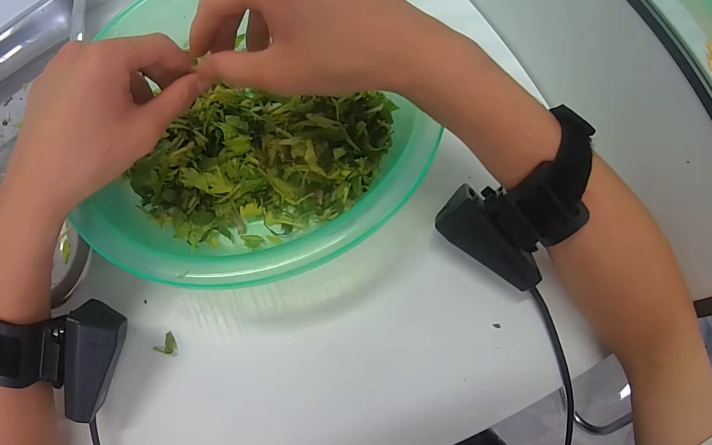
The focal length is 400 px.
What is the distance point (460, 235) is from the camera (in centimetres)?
22.1

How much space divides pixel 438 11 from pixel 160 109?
0.857 ft

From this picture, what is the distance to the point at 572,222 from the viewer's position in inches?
6.56

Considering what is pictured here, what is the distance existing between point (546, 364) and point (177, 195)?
10.51 inches

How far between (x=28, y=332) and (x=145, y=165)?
4.86 inches

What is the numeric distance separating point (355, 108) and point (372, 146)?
1.08 inches

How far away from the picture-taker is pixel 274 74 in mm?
170

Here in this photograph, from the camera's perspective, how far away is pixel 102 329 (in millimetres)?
165

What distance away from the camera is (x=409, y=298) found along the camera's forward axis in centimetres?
23.9

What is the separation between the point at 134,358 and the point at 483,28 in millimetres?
385

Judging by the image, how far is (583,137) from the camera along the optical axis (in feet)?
0.54

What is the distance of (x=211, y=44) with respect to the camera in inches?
7.90

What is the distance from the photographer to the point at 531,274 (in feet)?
0.72

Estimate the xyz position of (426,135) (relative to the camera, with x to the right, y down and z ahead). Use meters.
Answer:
(0.036, -0.043, 0.192)

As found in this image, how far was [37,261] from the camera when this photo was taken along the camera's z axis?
139 millimetres

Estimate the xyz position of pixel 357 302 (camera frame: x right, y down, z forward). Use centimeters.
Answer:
(0.1, 4.8, 23.7)

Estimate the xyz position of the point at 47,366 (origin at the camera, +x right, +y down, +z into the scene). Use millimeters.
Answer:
(-164, 76, 152)
